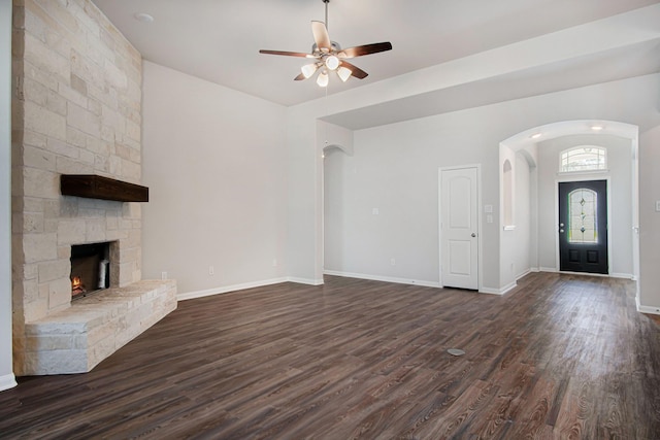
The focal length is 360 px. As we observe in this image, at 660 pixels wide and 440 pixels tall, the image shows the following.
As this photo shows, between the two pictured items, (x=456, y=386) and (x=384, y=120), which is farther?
(x=384, y=120)

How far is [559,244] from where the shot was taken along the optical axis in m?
8.31

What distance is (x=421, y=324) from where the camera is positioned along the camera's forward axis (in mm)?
4066

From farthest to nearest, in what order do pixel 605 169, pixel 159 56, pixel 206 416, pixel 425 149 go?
pixel 605 169 > pixel 425 149 > pixel 159 56 > pixel 206 416

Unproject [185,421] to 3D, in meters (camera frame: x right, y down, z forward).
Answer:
(-0.84, 1.17, 2.08)

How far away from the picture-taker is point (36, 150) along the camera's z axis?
9.37 ft

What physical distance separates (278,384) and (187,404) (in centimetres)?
61

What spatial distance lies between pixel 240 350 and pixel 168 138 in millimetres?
3299

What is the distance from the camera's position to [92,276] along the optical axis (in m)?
3.92

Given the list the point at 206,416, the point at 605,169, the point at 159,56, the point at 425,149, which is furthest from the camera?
the point at 605,169

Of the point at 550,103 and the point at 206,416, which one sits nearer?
the point at 206,416

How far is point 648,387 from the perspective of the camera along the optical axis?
2.51m

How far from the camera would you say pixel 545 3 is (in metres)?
3.55

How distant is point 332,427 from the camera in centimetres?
203

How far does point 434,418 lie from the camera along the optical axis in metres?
2.13

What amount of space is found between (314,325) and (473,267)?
3236 millimetres

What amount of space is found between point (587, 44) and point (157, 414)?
17.2 feet

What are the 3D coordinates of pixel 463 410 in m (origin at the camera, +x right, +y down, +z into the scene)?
(0.82, 1.18, 2.22)

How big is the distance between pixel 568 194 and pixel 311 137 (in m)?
6.05

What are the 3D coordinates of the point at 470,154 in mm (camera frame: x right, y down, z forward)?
(2351, -1102, 6016)

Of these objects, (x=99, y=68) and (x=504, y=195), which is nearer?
(x=99, y=68)

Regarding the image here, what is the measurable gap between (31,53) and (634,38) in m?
5.55

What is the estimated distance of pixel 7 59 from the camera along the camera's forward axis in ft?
8.24
